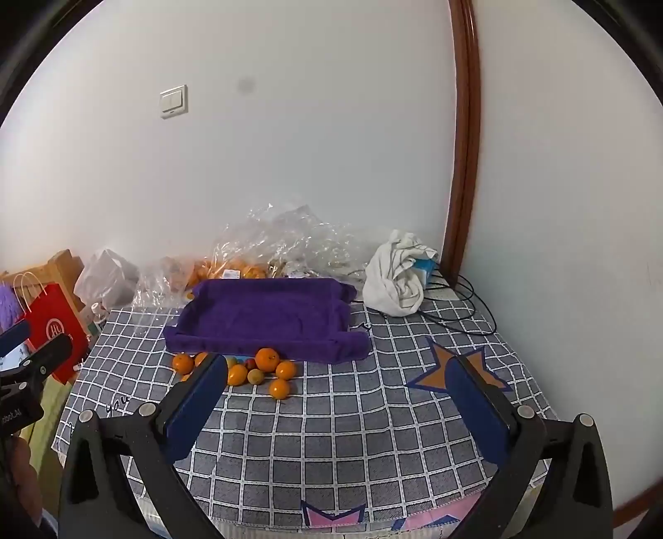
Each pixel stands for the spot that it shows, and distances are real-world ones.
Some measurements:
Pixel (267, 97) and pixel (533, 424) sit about 72 cm from each other.
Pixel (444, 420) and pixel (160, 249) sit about 87 cm from each other.
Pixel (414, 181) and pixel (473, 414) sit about 68 cm from each other.
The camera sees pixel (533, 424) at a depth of 5 cm.
